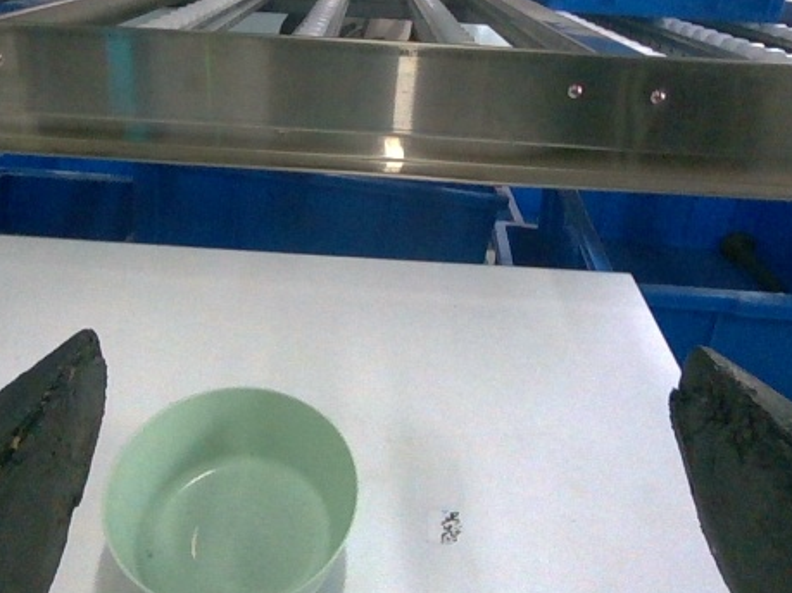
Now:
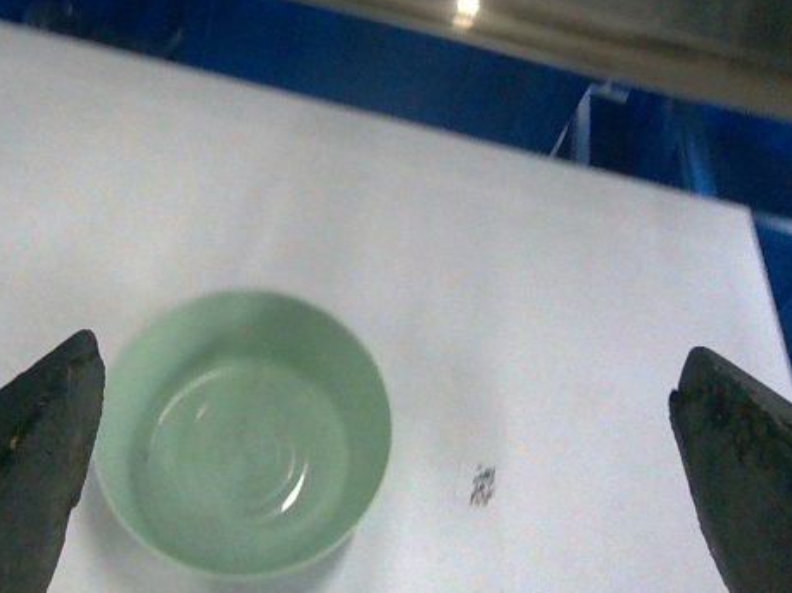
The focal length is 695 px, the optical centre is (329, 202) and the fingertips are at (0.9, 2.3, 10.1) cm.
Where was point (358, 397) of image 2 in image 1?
[328, 468]
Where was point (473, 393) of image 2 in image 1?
[430, 454]
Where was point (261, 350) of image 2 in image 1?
[239, 448]
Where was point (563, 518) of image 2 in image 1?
[524, 540]
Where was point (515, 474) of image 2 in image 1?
[476, 513]
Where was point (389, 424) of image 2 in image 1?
[358, 482]
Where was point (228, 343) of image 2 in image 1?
[211, 447]
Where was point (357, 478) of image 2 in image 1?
[335, 531]
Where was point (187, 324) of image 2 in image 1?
[175, 429]
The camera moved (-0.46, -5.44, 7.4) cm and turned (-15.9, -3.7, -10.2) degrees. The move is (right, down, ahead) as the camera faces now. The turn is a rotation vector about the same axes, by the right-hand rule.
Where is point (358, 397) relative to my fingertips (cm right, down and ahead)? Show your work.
In image 1: (328, 468)
Lens distortion: small
Corrected for the turn = (328, 468) rotated by (15.9, 3.7, 10.2) degrees = (344, 264)
Shift in y = 264 - 397 = -133 px
Pixels from centre = 264 - 202 = 62 px
Depth = (focal length * move down - pixels from centre * move ahead) / shift = (695 * (-5.44) - 62 * 7.4) / (-133) = (-3780.8 - 458.8) / (-133) = -4239.6 / (-133) = 31.9 cm
Right of the camera = (x - centre x) * depth / focal length = (358 - 329) * 31.9 / 695 = 1.3 cm
Down from the camera = (y - centre y) * depth / focal length = (397 - 202) * 31.9 / 695 = 9.0 cm
Offset = (right, down, depth) - fingertips = (1.3, 9.0, 31.9) - (0.9, 2.3, 10.1) = (0.4, 6.7, 21.8) cm
Between the fingers? no
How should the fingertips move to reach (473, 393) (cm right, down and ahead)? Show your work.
In image 1: (430, 454)
Lens distortion: small
Corrected for the turn = (430, 454) rotated by (15.9, 3.7, 10.2) degrees = (441, 270)
Shift in y = 270 - 393 = -123 px
Pixels from centre = 270 - 202 = 68 px
Depth = (focal length * move down - pixels from centre * move ahead) / shift = (695 * (-5.44) - 68 * 7.4) / (-123) = (-3780.8 - 503.2) / (-123) = -4284 / (-123) = 34.8 cm
Right of the camera: about 7.3 cm
Down from the camera: about 9.7 cm
Offset = (right, down, depth) - fingertips = (7.3, 9.7, 34.8) - (0.9, 2.3, 10.1) = (6.4, 7.4, 24.7) cm
Between the fingers? no
